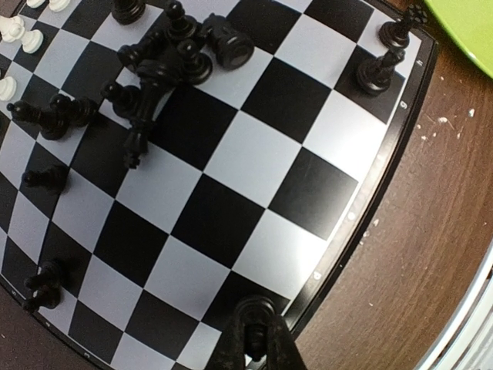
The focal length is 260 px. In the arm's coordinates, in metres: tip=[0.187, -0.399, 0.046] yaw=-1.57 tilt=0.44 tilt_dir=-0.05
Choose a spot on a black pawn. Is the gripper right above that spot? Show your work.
Black pawn: pixel (197, 65)
Spot straight below the gripper: (256, 327)
Offset right in the image ≈ -0.025 m
Offset up in the image ≈ 0.107 m
Image right, in the arm's axes = (cos(yaw), sin(yaw)) = (cos(-1.57), sin(-1.57)) = (0.001, -1.000)
Image up, in the arm's axes = (-sin(yaw), cos(yaw)) = (1.000, 0.001)
Move = offset right * image right + offset up * image up = -0.025 * (0.001, -1.000) + 0.107 * (1.000, 0.001) = (0.107, 0.025) m
Goal = tip + move = (0.187, -0.399) + (0.107, 0.025) = (0.294, -0.374) m
Length of the move = sqrt(0.107^2 + 0.025^2) = 0.110 m
Lined up (within 0.02 m)? 0.110 >= 0.02, so no
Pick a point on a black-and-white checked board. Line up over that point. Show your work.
Black-and-white checked board: pixel (247, 200)
Spot straight below the gripper: (256, 327)
Offset right in the image ≈ -0.004 m
Offset up in the image ≈ 0.050 m
Image right, in the arm's axes = (cos(yaw), sin(yaw)) = (cos(-1.57), sin(-1.57)) = (0.001, -1.000)
Image up, in the arm's axes = (-sin(yaw), cos(yaw)) = (1.000, 0.001)
Move = offset right * image right + offset up * image up = -0.004 * (0.001, -1.000) + 0.050 * (1.000, 0.001) = (0.050, 0.004) m
Goal = tip + move = (0.187, -0.399) + (0.050, 0.004) = (0.237, -0.395) m
Length of the move = sqrt(0.050^2 + 0.004^2) = 0.050 m
Lined up before moving (within 0.02 m)? 0.050 >= 0.02, so no
